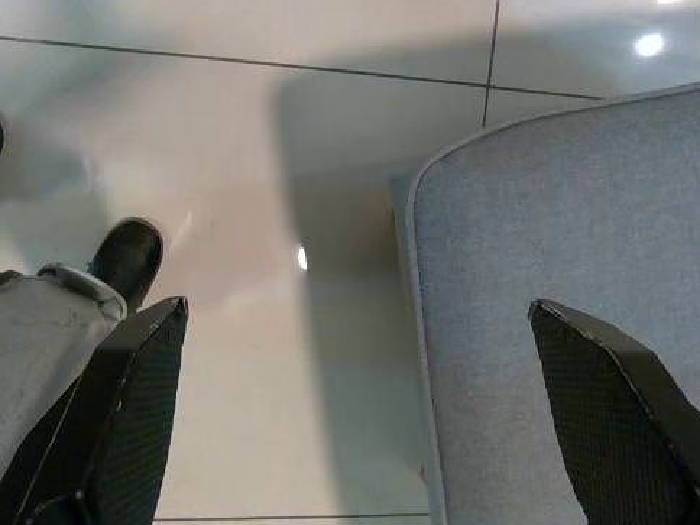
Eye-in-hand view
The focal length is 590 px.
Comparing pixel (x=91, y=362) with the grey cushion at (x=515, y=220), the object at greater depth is the grey cushion at (x=515, y=220).
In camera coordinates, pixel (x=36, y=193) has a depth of 602 mm.
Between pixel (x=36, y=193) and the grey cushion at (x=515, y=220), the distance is 498 mm.
